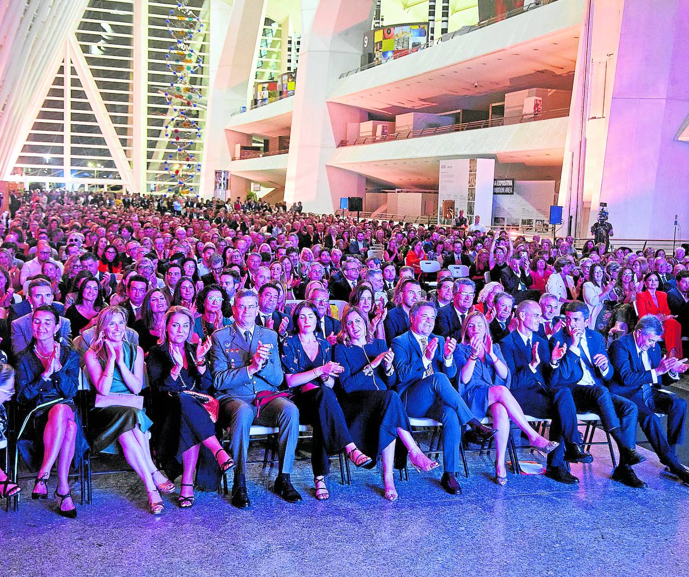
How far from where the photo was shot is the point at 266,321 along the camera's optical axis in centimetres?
563

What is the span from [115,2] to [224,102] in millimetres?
17300

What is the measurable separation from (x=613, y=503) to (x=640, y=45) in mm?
16934

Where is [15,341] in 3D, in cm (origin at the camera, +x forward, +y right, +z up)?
(466, -209, -34)

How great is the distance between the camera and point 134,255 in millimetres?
9934

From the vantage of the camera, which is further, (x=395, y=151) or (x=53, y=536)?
(x=395, y=151)

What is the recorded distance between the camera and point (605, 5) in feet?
61.8

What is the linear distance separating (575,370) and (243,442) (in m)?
2.39

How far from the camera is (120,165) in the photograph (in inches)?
2431

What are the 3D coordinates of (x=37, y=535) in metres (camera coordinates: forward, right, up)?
(3.89, -1.63, -1.31)

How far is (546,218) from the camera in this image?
2544 centimetres

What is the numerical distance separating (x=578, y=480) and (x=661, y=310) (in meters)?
3.64

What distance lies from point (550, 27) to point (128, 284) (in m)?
17.8

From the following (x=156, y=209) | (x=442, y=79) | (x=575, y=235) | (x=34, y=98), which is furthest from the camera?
(x=34, y=98)

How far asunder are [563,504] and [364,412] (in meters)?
1.35

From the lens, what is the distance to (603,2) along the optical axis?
18856 mm

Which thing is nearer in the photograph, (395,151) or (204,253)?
(204,253)

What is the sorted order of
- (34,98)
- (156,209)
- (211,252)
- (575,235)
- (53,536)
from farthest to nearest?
(34,98), (156,209), (575,235), (211,252), (53,536)

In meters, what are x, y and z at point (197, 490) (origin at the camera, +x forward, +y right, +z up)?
(4.58, -0.92, -1.26)

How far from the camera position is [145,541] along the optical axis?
389cm

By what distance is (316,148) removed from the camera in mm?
36214

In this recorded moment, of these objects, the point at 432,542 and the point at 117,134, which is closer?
the point at 432,542

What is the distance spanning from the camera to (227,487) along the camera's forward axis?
460cm
